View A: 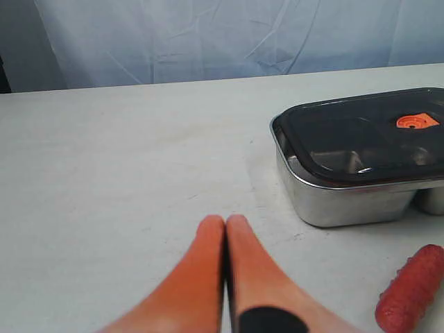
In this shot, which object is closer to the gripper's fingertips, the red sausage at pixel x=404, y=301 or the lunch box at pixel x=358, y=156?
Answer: The red sausage.
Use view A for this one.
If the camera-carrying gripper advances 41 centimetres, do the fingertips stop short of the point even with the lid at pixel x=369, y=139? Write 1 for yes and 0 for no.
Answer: 0
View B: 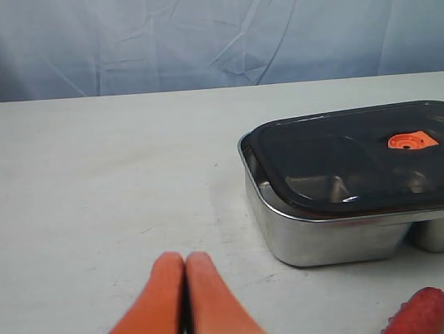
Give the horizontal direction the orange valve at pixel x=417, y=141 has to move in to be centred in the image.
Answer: Left.
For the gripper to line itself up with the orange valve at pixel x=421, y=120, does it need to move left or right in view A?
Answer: Right.
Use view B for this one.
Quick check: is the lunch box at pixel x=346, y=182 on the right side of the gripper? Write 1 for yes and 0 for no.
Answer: 1
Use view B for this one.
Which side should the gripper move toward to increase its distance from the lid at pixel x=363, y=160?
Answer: Left.
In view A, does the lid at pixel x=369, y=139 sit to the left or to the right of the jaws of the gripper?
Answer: Right.
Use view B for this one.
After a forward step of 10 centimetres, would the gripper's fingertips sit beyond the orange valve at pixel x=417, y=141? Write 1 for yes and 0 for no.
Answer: 0
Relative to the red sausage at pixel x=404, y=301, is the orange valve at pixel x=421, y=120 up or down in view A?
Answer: Up.
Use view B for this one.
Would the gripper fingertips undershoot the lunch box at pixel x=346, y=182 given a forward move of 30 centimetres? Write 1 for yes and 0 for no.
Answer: 0
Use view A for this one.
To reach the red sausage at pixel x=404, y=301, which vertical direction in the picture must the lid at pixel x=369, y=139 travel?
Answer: Down.
